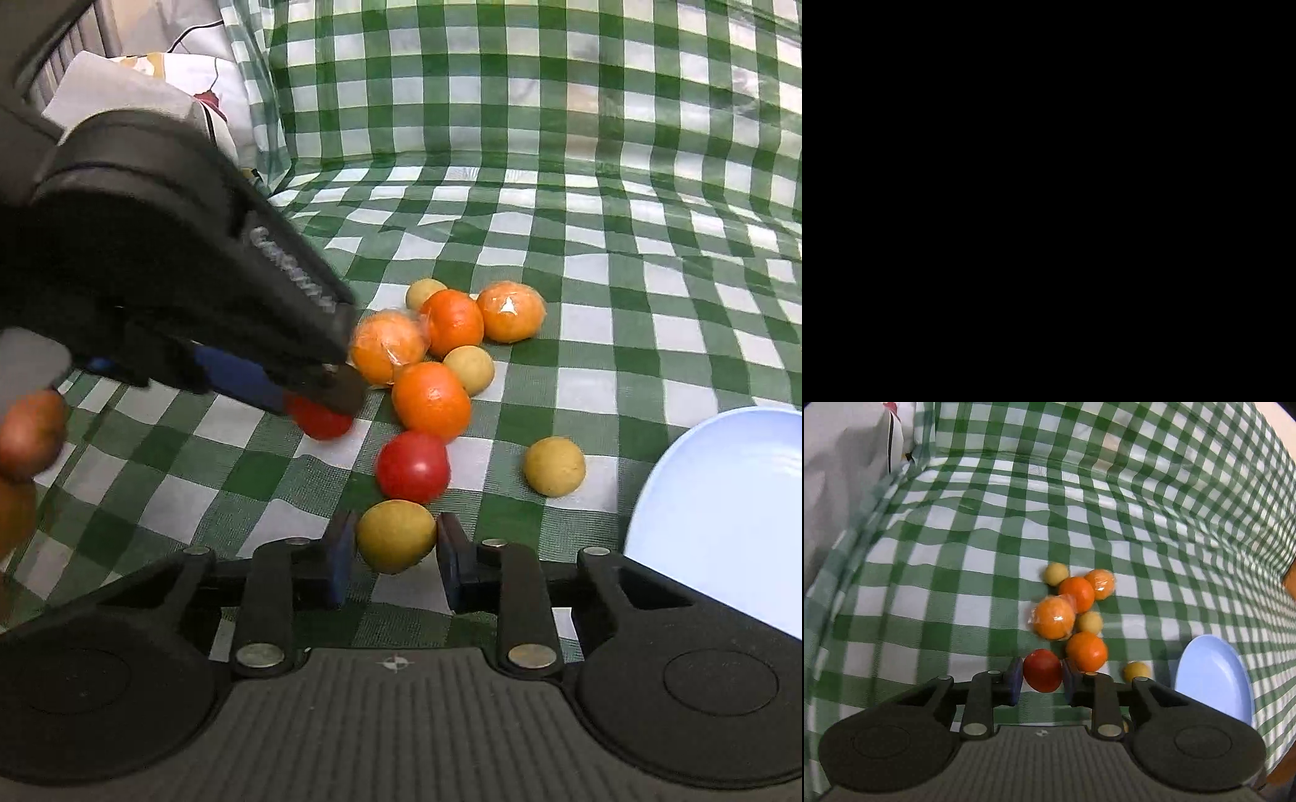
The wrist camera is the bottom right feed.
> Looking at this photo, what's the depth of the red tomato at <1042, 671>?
141mm
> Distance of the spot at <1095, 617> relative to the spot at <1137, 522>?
238mm
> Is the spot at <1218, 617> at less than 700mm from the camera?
Yes
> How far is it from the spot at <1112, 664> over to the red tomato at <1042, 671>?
113mm
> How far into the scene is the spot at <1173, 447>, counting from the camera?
333mm
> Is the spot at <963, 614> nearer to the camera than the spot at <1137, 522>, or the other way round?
The spot at <963, 614>
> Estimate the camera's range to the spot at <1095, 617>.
227mm
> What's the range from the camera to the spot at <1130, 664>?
217mm
